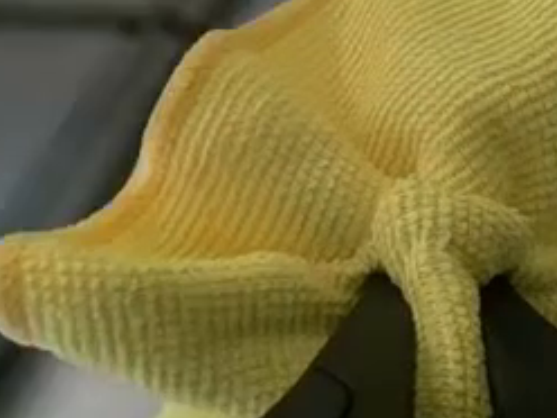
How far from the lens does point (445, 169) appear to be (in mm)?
99

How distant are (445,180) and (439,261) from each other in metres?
0.014

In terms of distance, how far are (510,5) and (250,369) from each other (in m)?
0.068

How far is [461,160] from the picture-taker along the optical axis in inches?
3.90

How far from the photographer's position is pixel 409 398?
69 mm

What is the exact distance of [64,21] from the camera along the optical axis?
2489mm

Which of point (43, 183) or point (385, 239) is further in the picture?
point (43, 183)

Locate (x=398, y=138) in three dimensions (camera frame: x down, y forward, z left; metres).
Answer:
(-0.010, 0.105, -0.018)

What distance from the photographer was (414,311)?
0.089 m

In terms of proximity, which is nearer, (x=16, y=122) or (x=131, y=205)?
(x=131, y=205)

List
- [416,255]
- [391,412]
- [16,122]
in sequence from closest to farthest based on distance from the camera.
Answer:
[391,412] → [416,255] → [16,122]

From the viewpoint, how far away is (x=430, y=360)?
80 millimetres

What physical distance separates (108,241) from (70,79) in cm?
226.8

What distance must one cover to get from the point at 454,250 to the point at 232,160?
0.120 ft

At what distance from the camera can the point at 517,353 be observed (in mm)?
76

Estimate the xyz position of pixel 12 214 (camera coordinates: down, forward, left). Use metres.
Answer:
(0.013, 2.019, 0.693)

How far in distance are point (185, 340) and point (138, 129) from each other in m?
0.303

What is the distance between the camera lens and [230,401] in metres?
0.105

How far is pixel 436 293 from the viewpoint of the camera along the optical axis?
0.289 ft

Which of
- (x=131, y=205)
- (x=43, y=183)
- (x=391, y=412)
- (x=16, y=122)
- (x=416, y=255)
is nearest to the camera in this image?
(x=391, y=412)

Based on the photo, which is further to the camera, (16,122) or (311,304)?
(16,122)

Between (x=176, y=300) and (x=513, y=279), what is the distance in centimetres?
4.6

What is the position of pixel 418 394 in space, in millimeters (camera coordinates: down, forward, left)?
(19, 73, -14)
